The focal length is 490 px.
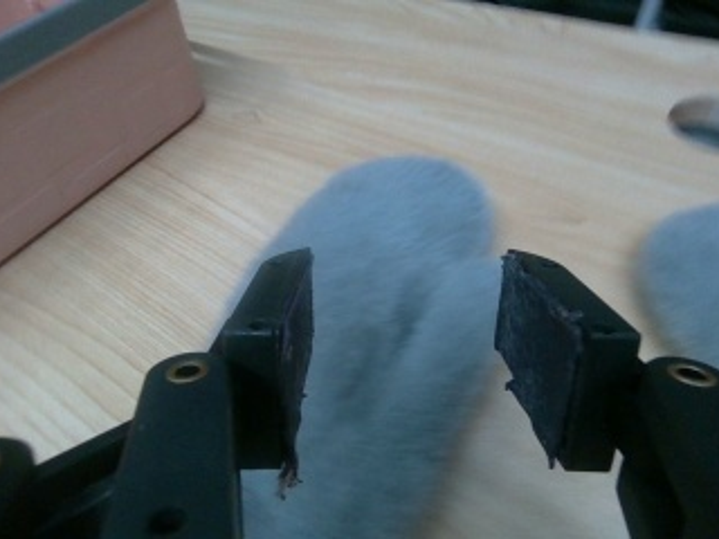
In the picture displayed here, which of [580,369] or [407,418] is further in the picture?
[407,418]

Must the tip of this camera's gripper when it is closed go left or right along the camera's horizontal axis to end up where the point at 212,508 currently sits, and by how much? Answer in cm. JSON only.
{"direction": "left", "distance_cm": 2.3}

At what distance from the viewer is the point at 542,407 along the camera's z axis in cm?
8.5

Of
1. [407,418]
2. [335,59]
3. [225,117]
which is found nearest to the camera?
[407,418]

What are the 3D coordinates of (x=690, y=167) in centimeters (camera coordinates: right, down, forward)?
(16.4, -5.1, 24.1)

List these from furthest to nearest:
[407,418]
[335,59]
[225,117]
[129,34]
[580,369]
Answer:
[335,59] → [225,117] → [129,34] → [407,418] → [580,369]

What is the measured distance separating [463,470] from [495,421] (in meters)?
0.021

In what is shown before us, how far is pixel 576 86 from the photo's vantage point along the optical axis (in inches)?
11.52

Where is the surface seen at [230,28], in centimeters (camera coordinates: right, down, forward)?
(-10.0, -18.8, 37.8)

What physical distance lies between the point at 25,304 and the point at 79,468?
0.199 m

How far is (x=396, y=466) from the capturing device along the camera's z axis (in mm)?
140

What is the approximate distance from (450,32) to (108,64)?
0.227m

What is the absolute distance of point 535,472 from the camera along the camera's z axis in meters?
0.159

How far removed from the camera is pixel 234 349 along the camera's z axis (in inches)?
2.86

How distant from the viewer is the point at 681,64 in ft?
0.979

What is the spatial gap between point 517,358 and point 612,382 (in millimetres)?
24

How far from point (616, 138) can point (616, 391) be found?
229 mm

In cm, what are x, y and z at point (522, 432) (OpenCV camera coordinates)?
(5.6, 5.6, 16.7)

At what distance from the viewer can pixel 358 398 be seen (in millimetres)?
151

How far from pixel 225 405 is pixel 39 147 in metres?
0.225

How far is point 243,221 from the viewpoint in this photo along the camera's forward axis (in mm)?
244

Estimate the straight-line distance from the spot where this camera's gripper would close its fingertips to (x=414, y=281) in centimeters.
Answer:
6.4

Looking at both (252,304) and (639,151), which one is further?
(639,151)

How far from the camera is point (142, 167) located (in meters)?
0.279

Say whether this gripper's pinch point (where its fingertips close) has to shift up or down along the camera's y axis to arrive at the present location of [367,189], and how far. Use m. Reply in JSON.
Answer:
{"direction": "up", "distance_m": 0.040}

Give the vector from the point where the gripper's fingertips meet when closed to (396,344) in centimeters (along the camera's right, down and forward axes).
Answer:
(0.3, 1.8, 4.7)

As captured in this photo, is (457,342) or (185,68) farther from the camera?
(185,68)
